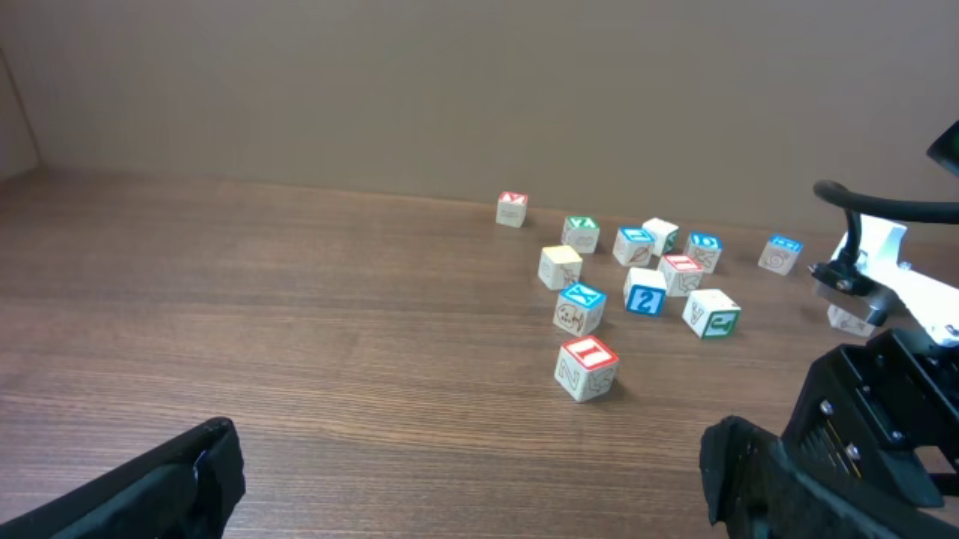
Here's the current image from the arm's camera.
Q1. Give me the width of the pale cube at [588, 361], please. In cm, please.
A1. 4.6

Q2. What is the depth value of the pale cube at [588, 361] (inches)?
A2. 13.0

